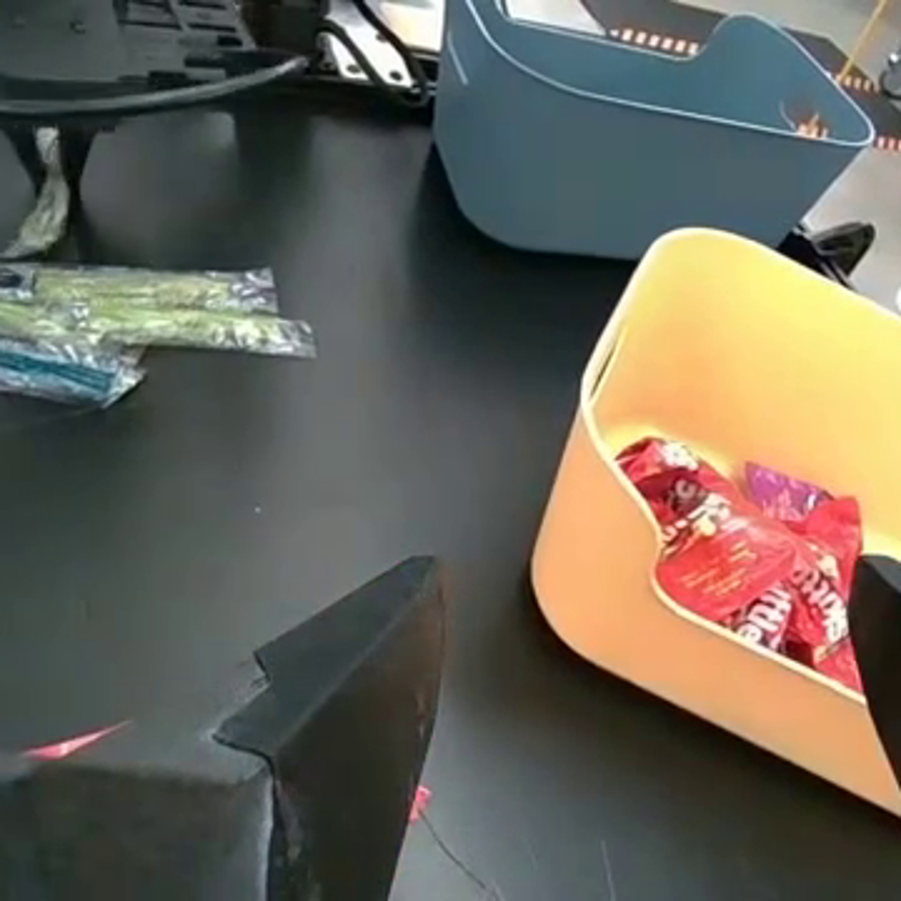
<question>How far above or below the gripper's pointing line is the blue bin @ (614, 141) in the wrist camera image, in inches? Reply in plain English.</question>
<answer>2.4 in up in the wrist view.</answer>
<question>How far do the fingertips need to slide left or right to match up with the yellow plastic bin @ (752, 364), in inches? Reply in plain English.</question>
<answer>Should be 3.2 in right.</answer>
<question>How far is the yellow plastic bin @ (752, 364) beyond where the jaws currently end, along the gripper axis, in inches? Reply in plain English.</question>
<answer>Estimated 12.1 in.</answer>
<question>So how far away from us is the blue bin @ (614, 141) in this picture, in inches? Reply in plain English.</question>
<answer>I'd say 18.0 in.</answer>
